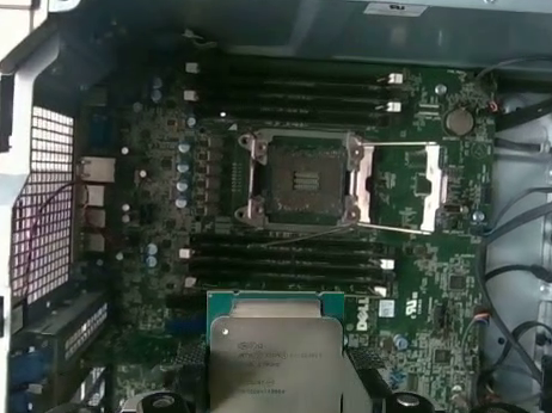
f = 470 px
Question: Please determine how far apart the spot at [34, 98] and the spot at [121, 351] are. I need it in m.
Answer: 0.172 meters.

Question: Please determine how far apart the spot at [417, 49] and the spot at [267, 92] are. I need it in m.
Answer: 0.110 meters.

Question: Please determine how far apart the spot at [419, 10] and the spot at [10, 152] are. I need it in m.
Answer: 0.218 meters.

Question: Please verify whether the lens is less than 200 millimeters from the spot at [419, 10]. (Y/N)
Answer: N.

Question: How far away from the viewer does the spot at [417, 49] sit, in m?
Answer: 0.323 meters.

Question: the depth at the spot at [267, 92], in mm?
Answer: 355 millimeters.

